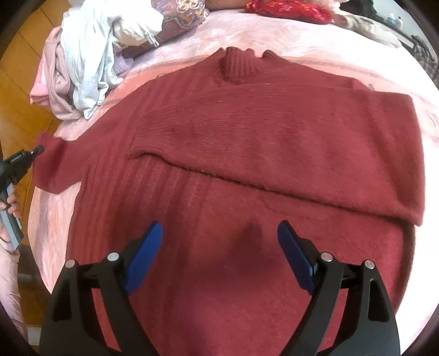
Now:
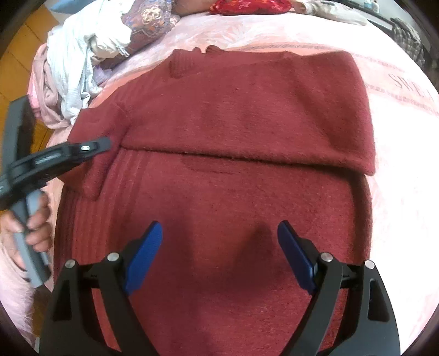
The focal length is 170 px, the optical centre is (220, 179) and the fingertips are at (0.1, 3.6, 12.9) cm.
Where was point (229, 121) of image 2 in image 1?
[316, 158]
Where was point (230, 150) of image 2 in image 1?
[319, 194]
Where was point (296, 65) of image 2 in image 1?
[370, 101]
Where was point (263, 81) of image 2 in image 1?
[343, 113]
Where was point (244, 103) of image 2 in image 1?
[328, 137]
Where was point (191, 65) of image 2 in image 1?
[253, 70]
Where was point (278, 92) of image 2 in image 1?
[356, 130]
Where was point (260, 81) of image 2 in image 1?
[339, 112]
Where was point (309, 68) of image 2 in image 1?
[381, 108]
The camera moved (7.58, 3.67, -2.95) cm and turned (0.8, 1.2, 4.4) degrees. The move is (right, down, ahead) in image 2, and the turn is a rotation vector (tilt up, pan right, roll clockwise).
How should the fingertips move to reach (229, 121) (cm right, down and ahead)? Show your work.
In image 1: (316, 158)
Lens distortion: too large to triangulate
Depth by eye ~ 17.1 cm
Right of the camera ~ 1.0 cm
Down from the camera ~ -6.1 cm
From the fingertips = (right, down, depth) - fingertips = (1.0, -6.1, 17.1) - (0.1, 3.6, 12.9) = (0.9, -9.7, 4.2) cm
Between the fingers? no
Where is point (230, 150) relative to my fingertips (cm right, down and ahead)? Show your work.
In image 1: (319, 194)
Lens distortion: too large to triangulate
Depth by eye ~ 16.4 cm
Right of the camera = (x - centre x) * depth / focal length = (230 - 220) * 16.4 / 170 = 1.0 cm
Down from the camera = (y - centre y) * depth / focal length = (150 - 179) * 16.4 / 170 = -2.8 cm
From the fingertips = (right, down, depth) - fingertips = (1.0, -2.8, 16.4) - (0.1, 3.6, 12.9) = (0.9, -6.4, 3.5) cm
Between the fingers? no
